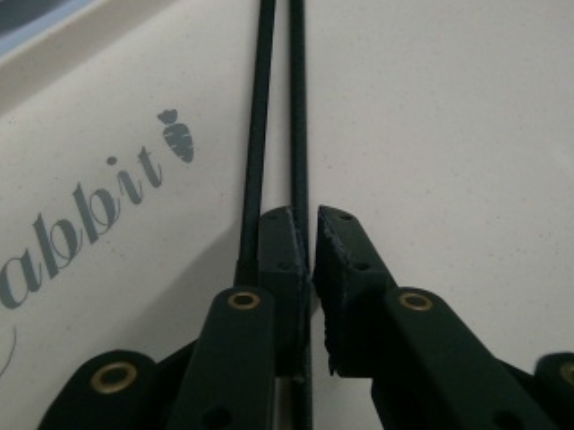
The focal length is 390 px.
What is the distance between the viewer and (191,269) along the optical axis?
11.3 cm

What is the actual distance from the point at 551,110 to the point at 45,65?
7.32 inches

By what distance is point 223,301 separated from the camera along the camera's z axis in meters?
0.068

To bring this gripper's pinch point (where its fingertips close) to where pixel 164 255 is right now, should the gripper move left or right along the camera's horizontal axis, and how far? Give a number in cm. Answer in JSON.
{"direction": "left", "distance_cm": 4.1}

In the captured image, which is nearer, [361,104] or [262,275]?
[262,275]

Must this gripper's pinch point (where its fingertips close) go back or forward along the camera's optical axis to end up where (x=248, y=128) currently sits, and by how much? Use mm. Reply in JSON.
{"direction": "forward", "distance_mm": 19}

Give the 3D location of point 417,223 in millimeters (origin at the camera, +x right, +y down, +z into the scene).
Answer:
(43, 3, 130)

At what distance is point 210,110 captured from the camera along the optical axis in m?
0.133

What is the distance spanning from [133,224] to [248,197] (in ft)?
0.117

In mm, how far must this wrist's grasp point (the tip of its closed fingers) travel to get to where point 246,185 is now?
27

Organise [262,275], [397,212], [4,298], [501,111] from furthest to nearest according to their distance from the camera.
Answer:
[501,111]
[397,212]
[4,298]
[262,275]

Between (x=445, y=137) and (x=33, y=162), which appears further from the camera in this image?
(x=445, y=137)

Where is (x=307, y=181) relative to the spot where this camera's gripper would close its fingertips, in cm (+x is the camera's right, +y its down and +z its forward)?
(0.2, -1.8, 1.4)

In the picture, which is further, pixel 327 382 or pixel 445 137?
pixel 445 137

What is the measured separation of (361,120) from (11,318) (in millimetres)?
125

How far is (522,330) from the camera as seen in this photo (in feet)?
0.403

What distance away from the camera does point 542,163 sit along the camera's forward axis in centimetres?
14.7

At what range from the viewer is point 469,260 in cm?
12.8

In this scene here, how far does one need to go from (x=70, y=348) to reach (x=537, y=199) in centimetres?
15.7

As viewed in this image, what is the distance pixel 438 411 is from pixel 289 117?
10.7 centimetres

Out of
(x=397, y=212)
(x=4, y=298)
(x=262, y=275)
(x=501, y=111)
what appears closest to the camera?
(x=262, y=275)

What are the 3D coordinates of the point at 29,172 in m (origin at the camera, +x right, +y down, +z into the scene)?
(-0.079, -0.013, 0.115)

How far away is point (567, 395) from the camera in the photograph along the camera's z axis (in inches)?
2.11

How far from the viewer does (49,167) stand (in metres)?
0.117

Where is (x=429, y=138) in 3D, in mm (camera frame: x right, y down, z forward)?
(51, -28, 143)

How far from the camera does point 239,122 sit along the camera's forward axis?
0.436ft

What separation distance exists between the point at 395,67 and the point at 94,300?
134mm
